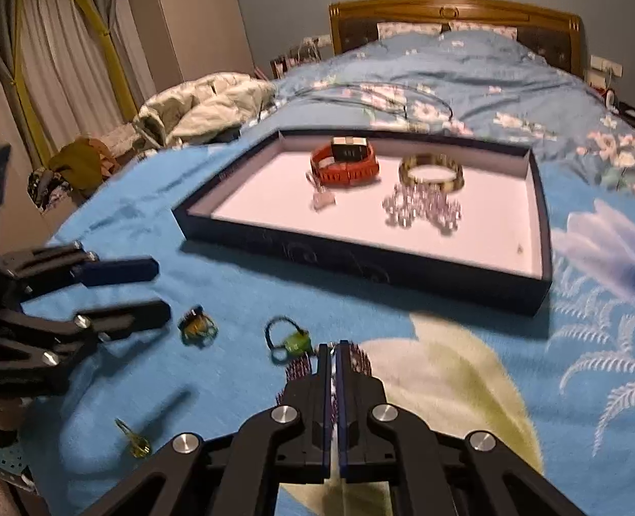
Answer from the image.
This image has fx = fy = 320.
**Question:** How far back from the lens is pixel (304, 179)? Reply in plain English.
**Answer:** 32.1 cm, roughly.

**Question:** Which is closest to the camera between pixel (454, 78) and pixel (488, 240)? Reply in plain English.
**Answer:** It's pixel (488, 240).

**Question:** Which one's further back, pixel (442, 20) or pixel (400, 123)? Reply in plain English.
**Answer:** Pixel (442, 20) is further away.

